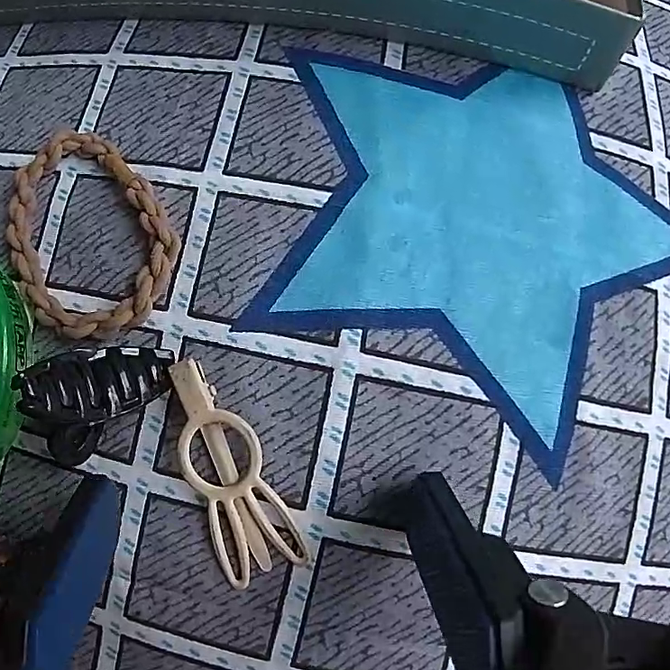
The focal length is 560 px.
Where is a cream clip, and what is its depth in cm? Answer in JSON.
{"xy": [225, 461], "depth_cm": 12.5}
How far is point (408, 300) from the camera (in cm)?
13.0
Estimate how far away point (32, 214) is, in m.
0.144
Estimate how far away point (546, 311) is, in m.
0.125
